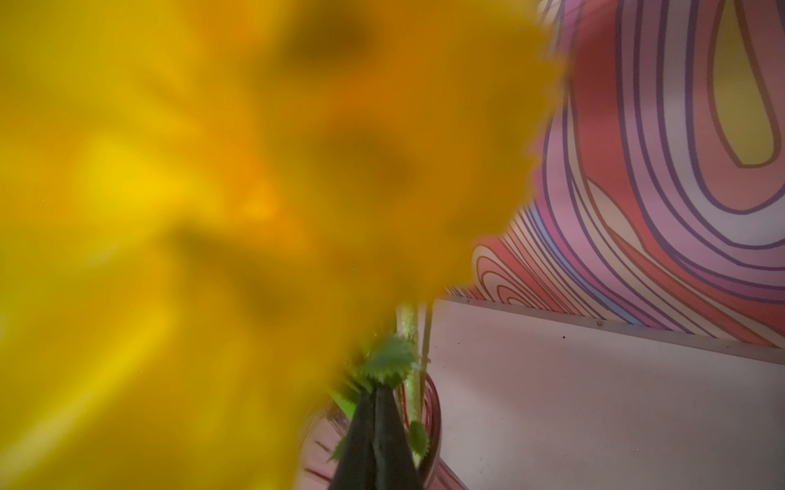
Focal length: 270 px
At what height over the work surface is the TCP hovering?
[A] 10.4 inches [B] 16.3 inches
[A] 10.4 inches
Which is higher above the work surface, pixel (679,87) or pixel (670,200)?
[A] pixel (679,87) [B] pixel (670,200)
[A] pixel (679,87)
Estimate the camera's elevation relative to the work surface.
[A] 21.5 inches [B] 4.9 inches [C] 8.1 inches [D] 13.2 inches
[D] 13.2 inches
